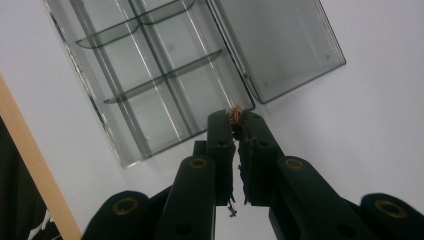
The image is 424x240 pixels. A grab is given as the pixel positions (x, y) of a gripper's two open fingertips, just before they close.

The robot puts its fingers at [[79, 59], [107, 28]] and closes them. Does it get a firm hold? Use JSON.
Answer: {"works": false, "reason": "finger_hits_object"}

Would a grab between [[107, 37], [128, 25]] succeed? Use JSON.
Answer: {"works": false, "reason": "too_narrow"}

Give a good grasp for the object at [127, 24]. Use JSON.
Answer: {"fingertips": [[107, 19], [119, 46]]}

